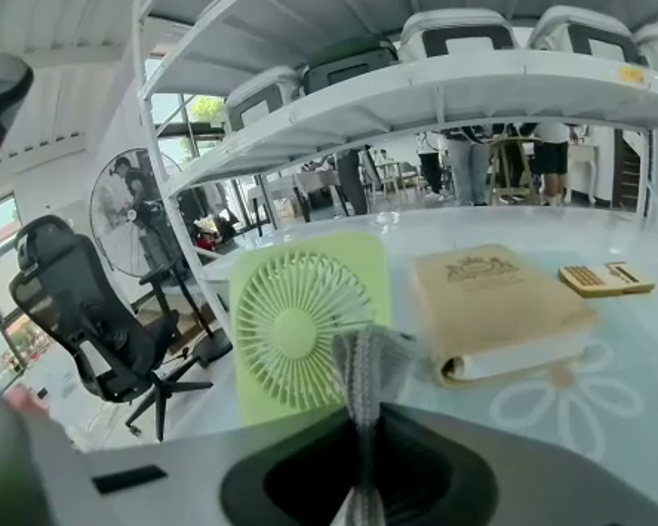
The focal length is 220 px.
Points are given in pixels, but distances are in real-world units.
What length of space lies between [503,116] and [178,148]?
529.7 centimetres

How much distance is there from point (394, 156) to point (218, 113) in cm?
391.1

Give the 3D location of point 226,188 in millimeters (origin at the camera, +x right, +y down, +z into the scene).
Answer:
(-2136, -1547, 4475)

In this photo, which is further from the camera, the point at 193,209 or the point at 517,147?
the point at 193,209

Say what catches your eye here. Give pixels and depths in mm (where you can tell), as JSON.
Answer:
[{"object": "cloth", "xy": [360, 359]}, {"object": "fan", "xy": [306, 319], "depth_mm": 148}, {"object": "tan book", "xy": [497, 308], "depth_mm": 171}, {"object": "calculator", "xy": [605, 277]}]

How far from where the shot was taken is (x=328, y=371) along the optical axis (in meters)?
0.135

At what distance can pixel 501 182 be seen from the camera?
178.8 cm

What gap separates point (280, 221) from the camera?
143.1cm

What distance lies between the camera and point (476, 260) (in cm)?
26.9

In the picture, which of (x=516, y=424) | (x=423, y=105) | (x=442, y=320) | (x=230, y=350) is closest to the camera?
(x=516, y=424)

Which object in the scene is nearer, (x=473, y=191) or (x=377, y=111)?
(x=377, y=111)

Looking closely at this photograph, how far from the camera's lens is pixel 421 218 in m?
0.808

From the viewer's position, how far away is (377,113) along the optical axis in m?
0.661

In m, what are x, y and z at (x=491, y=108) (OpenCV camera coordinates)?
(0.563, -0.592, 0.615)

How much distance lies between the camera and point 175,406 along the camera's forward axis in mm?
1071

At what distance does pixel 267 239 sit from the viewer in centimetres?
115.1

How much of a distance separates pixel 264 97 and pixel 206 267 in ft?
2.229

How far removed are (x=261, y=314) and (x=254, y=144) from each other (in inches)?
21.33
